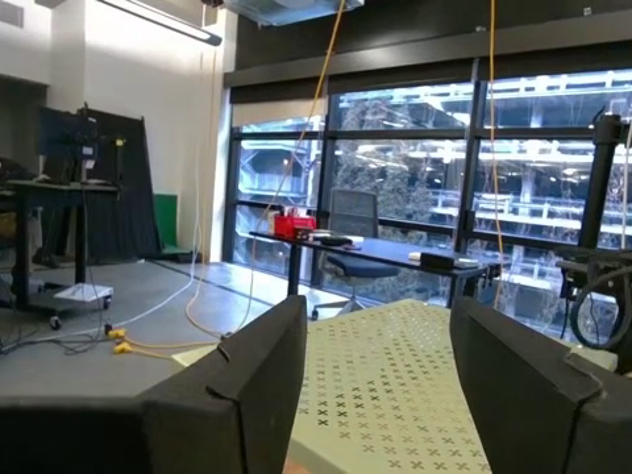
Measured from the camera, the spot at pixel (412, 67) is 12.1 feet away.
The distance between the lens and the spot at pixel (610, 173) is 3.6 feet.
Relative to the camera, the spot at pixel (159, 290) sits at a depth of 13.1 feet.
Depth-wise, of the spot at pixel (227, 123) and the spot at pixel (406, 158), the nearer is the spot at pixel (406, 158).
The spot at pixel (573, 199) has a depth from the camera of 9.8 feet.
The photo places the spot at pixel (104, 195) at a depth of 10.5 feet.
A straight line from the spot at pixel (227, 123) to the spot at pixel (573, 199) would be 12.3 feet long.
